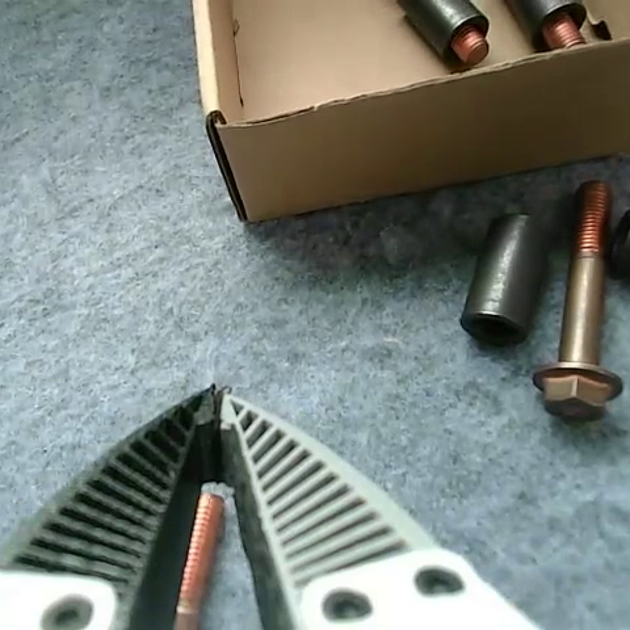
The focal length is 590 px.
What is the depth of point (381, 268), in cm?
18.9
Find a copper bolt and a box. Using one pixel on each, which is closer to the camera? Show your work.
Copper bolt: at (469, 42), depth ≈ 20.5 cm
Box: at (332, 105), depth ≈ 15.6 cm
Depths: 15.6 < 20.5
Answer: box
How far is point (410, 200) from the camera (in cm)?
19.7
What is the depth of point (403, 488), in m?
0.160
